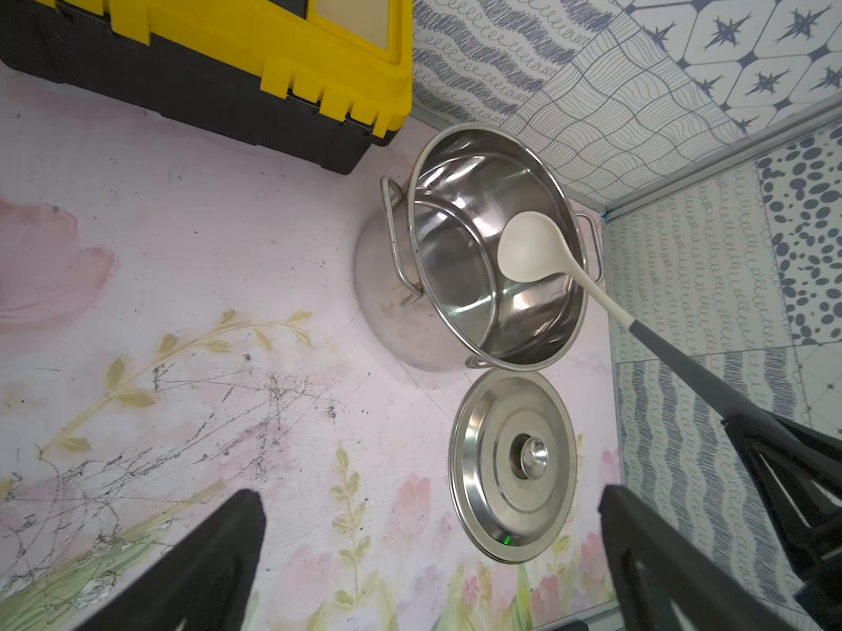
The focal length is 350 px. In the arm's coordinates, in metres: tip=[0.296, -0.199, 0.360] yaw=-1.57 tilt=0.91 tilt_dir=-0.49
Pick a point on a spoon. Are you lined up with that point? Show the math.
Spoon: pixel (534, 253)
Going straight down, the gripper lands at: (261, 446)
Offset right in the picture ≈ 0.224 m
Offset up in the picture ≈ 0.186 m
Picture right, in the arm's axes = (cos(yaw), sin(yaw)) = (cos(-1.57), sin(-1.57)) = (0.001, -1.000)
Picture up, in the arm's axes = (-sin(yaw), cos(yaw)) = (1.000, 0.001)
Move = offset right × picture right + offset up × picture up = 0.224 × (0.001, -1.000) + 0.186 × (1.000, 0.001) = (0.186, -0.224) m
New position = tip + move = (0.296, -0.199) + (0.186, -0.224) = (0.482, -0.423) m
Distance to move = √(0.186² + (-0.224)²) = 0.291 m
Lined up (within 0.02 m)? 0.291 ≥ 0.02, so no
